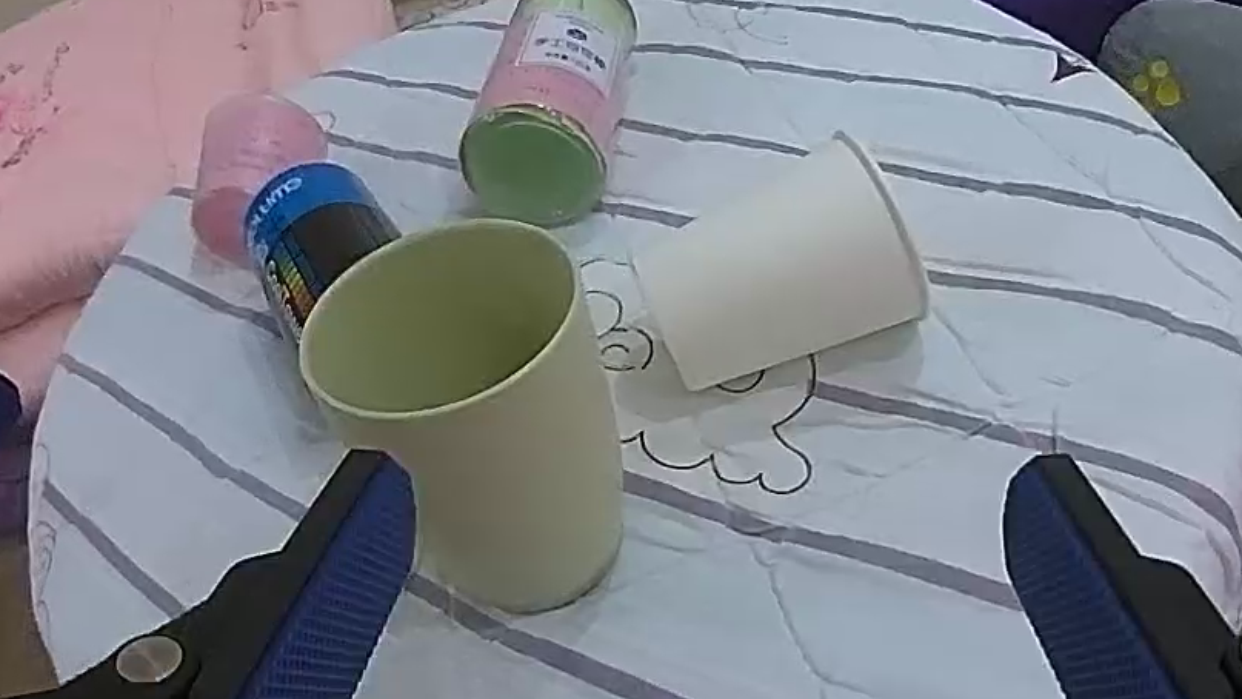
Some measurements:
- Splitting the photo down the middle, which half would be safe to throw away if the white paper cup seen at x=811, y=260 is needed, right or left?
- left
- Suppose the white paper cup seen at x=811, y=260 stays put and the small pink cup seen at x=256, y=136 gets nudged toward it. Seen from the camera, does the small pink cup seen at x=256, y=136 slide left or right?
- right
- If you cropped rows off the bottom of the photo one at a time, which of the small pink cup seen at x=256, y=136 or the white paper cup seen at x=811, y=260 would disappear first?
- the white paper cup
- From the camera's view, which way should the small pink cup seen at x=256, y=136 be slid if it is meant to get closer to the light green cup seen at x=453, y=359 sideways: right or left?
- right
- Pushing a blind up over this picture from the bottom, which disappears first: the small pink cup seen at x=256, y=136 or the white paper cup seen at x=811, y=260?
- the white paper cup
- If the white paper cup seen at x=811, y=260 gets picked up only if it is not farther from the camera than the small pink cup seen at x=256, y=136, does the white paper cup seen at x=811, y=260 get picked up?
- yes
